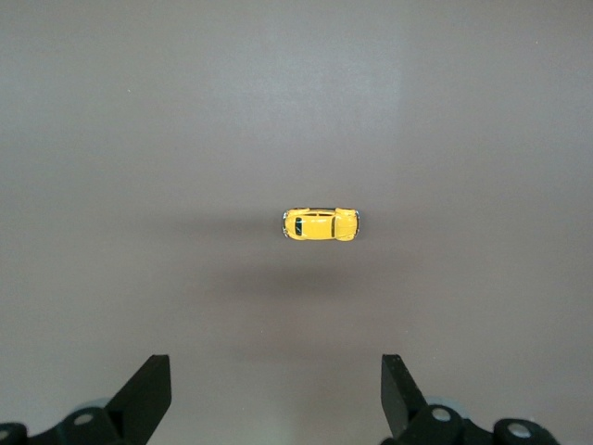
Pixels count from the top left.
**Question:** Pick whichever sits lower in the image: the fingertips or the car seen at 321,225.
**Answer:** the fingertips

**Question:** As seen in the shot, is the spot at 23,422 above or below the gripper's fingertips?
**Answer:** below

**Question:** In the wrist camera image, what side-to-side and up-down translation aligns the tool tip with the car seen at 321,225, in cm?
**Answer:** 4 cm right, then 3 cm up

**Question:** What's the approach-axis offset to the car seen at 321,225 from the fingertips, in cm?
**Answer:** 35 cm

